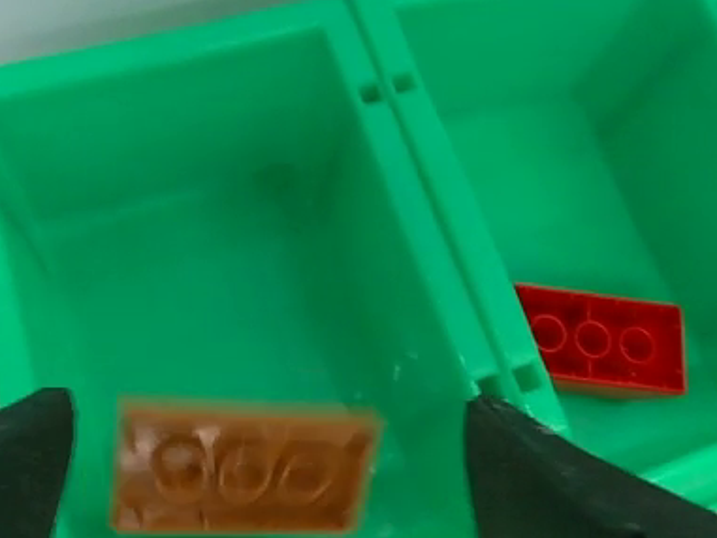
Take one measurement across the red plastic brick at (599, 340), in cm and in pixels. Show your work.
True size: about 3.3 cm
Edge pixels: (593, 392), (606, 296)
Size in pixels = sqrt((606 - 593)^2 + (392 - 296)^2) = 97 px
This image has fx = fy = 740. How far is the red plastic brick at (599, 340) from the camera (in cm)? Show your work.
Distance from the camera = focal length * true size / size in pixels = 740 * 3.3 / 97 = 25.2 cm
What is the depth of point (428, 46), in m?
0.232
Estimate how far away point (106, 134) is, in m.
0.218
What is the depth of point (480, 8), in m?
0.223
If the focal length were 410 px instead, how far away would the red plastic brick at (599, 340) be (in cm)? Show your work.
Distance from the camera = focal length * true size / size in pixels = 410 * 3.3 / 97 = 13.9 cm
